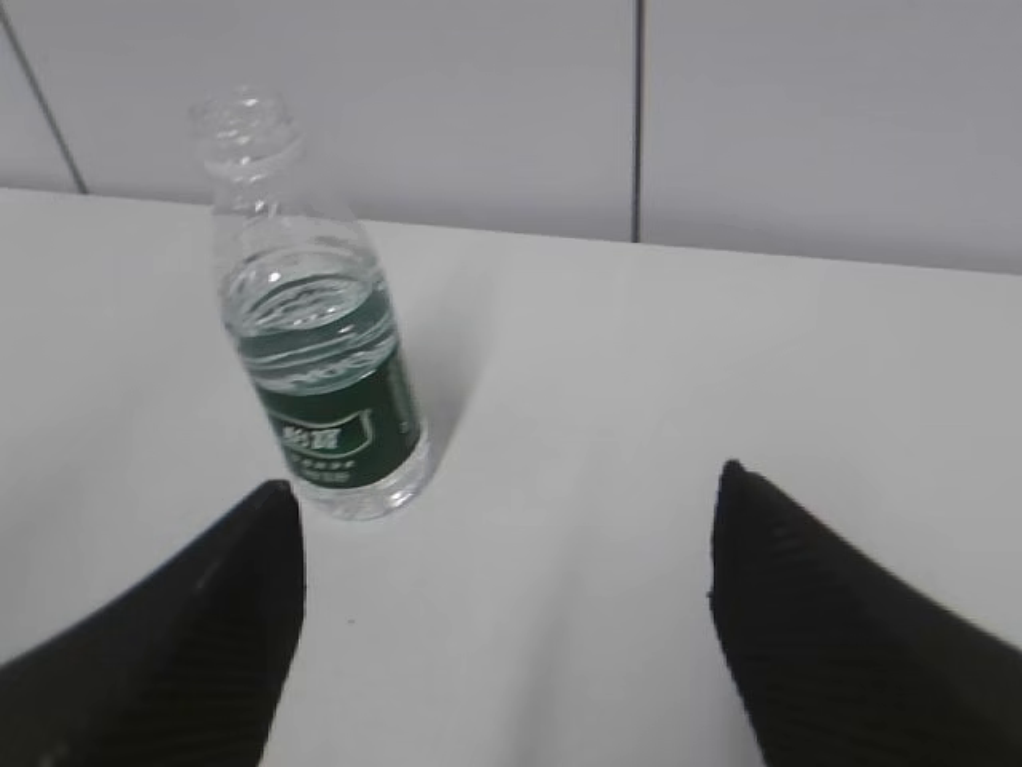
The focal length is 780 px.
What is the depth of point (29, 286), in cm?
48.6
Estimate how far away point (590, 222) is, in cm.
50.7
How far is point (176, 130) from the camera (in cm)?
54.1
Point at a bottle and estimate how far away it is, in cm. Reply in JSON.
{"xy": [318, 342], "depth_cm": 26.7}
